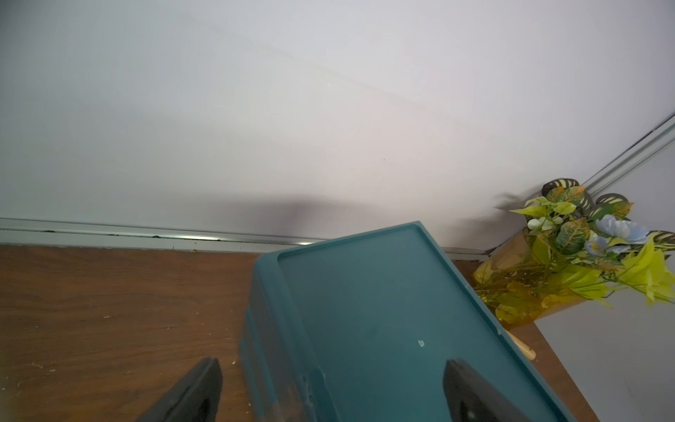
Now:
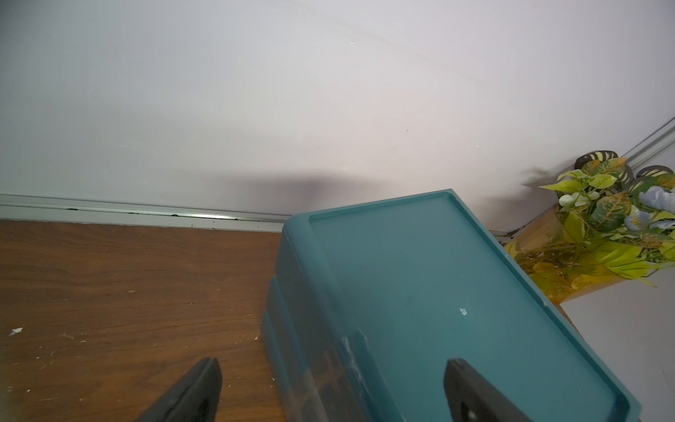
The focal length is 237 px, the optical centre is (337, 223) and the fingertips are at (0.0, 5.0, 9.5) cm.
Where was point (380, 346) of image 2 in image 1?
[338, 382]
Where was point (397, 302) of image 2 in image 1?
[357, 337]
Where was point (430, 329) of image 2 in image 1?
[387, 362]
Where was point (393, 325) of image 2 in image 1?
[352, 360]
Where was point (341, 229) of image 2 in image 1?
[308, 266]
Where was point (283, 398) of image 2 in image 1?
out of view
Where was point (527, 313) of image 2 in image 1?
[482, 342]
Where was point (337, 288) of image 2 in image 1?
[301, 328]
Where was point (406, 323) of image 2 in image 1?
[365, 357]
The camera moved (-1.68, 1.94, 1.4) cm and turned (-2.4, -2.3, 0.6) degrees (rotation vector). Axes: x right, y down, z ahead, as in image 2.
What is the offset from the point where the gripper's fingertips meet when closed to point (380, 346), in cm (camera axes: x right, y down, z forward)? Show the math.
In image 1: (338, 382)
Lens distortion: small
Corrected for the turn = (338, 382) rotated by (2.4, 2.3, -0.6) degrees = (349, 368)
Disparity in x = 349 - 380 = -31 px
Pixels from centre = 349 - 337 = 12 px
Depth = (focal length * move right - pixels from centre * move ahead) / disparity = (237 * (-1.68) - 12 * 1.4) / (-31) = (-398.16 - 16.8) / (-31) = -414.96 / (-31) = 13.4 cm
Right of the camera ~ 2.4 cm
Down from the camera ~ 6.5 cm
Offset = (right, down, depth) - fingertips = (2.4, 6.5, 13.4) - (0.0, 5.0, 9.5) = (2.4, 1.5, 3.9) cm
Between the fingers? no
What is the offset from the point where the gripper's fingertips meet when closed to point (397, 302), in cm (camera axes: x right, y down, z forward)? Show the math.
In image 1: (357, 337)
Lens distortion: small
Corrected for the turn = (357, 337) rotated by (2.4, 2.3, -0.6) degrees = (367, 325)
Disparity in x = 367 - 397 = -30 px
Pixels from centre = 367 - 337 = 30 px
Depth = (focal length * move right - pixels from centre * move ahead) / disparity = (237 * (-1.68) - 30 * 1.4) / (-30) = (-398.16 - 42) / (-30) = -440.16 / (-30) = 14.7 cm
Right of the camera ~ 3.7 cm
Down from the camera ~ 4.6 cm
Offset = (right, down, depth) - fingertips = (3.7, 4.6, 14.7) - (0.0, 5.0, 9.5) = (3.7, -0.4, 5.2) cm
Between the fingers? no
